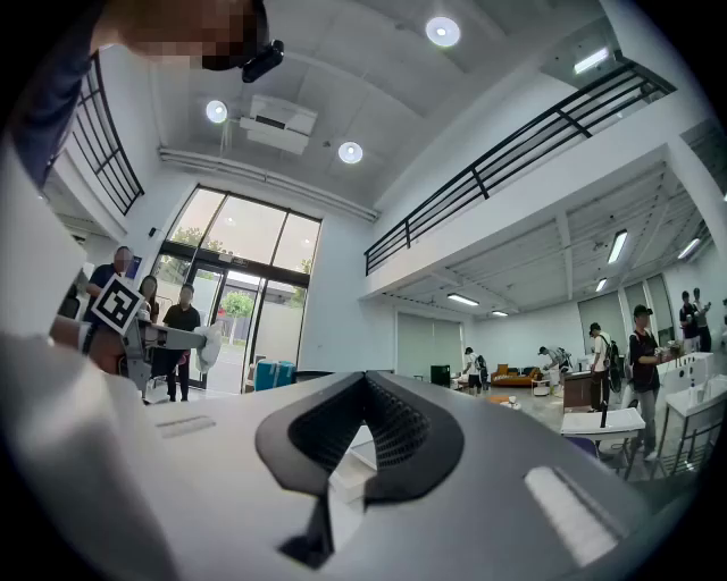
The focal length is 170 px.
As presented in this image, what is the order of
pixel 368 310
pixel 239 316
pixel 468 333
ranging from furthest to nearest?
pixel 468 333 → pixel 368 310 → pixel 239 316

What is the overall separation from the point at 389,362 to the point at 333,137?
18.332 feet

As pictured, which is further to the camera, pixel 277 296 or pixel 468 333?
pixel 468 333

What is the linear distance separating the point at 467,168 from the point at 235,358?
5.13 m

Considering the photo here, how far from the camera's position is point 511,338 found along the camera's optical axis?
4726 mm

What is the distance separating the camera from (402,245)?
3.12m

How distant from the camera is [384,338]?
13.366 ft

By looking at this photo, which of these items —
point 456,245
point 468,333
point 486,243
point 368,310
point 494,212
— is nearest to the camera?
point 494,212

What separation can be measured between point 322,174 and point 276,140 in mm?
1622

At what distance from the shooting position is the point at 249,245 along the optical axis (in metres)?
3.37

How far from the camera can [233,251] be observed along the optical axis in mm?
3163

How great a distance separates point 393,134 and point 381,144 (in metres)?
0.40

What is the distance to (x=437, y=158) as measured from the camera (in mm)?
2752

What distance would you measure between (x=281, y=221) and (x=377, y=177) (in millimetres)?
2901

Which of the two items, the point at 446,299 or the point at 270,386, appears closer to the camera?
the point at 270,386

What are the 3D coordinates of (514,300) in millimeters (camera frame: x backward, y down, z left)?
(-3989, 343, -4237)

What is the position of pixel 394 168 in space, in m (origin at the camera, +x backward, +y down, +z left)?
(-3.688, -2.957, -0.714)

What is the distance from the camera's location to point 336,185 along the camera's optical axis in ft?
14.20

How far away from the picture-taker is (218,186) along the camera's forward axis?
3131 mm

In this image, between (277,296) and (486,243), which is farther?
(277,296)

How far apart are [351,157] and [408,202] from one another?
1.55 meters

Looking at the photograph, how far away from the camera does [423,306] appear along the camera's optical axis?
501.7 centimetres

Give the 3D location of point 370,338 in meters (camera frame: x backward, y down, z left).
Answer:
(-3.902, 1.185, -0.120)
